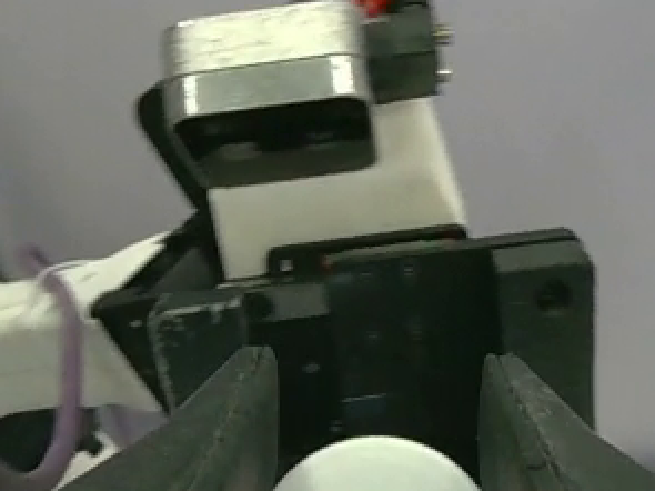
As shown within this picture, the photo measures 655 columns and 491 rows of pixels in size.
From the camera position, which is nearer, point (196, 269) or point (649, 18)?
point (196, 269)

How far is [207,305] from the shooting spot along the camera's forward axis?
0.213m

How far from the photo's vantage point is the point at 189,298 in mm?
218

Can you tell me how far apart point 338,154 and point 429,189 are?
2.6cm

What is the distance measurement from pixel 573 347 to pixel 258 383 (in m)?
0.101

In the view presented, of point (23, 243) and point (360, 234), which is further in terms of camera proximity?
point (23, 243)

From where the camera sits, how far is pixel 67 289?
428mm

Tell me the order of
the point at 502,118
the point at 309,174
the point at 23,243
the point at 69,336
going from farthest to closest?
the point at 23,243 > the point at 502,118 > the point at 69,336 > the point at 309,174

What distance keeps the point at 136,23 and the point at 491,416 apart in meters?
0.550

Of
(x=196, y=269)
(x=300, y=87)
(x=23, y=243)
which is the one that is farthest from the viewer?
(x=23, y=243)

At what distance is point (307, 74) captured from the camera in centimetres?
19.3

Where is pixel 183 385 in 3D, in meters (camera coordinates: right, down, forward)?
(-0.031, 0.031, 0.215)

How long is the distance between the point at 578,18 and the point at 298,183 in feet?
1.431

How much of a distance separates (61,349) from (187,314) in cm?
22.9

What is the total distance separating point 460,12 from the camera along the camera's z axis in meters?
0.610

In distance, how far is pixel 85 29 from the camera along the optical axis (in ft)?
2.108

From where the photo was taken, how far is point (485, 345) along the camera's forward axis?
0.225m

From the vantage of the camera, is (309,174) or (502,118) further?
(502,118)

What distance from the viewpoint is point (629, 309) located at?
2.387ft

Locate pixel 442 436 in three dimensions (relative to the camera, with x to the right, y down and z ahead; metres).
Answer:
(0.028, 0.046, 0.233)

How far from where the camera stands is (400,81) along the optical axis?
0.203 metres

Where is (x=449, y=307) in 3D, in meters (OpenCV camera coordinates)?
(0.029, 0.014, 0.222)

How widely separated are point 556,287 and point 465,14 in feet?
1.416
